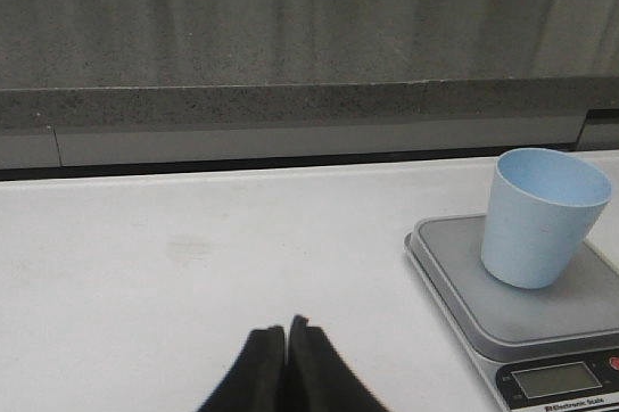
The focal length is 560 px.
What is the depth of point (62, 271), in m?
0.461
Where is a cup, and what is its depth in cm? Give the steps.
Position in the image: (571, 191)
Opposite edges: (530, 288), (559, 151)
Size in the image = √((559 - 530)² + (288 - 151)²) = 140 px
Physical size ≈ 10.1 cm
Distance from the camera = focal length × physical size / size in the image = 560 × 10.1 / 140 = 40.4 cm
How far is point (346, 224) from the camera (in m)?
0.534
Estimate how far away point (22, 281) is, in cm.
44.9
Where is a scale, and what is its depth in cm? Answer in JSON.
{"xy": [559, 352], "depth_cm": 38.3}
